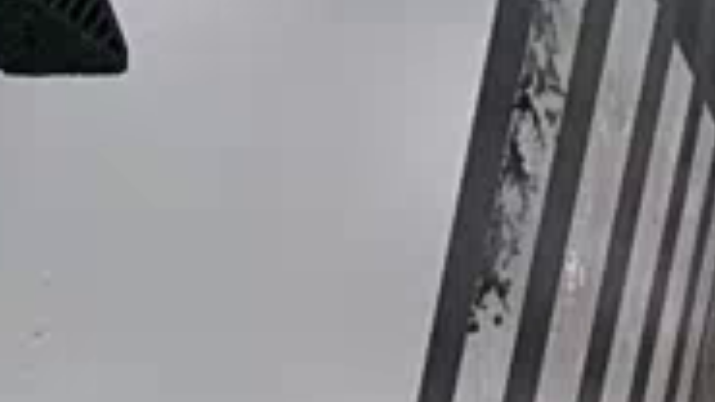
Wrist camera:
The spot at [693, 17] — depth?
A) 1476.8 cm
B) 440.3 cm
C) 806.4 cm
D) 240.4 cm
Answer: B
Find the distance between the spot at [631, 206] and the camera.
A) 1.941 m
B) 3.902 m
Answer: B
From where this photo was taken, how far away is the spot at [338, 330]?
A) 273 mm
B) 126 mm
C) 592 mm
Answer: C
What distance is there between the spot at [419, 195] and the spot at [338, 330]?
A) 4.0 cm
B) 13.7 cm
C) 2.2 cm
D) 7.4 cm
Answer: B
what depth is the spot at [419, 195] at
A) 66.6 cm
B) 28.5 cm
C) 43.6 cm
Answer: A
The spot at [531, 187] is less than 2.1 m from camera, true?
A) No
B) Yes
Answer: A
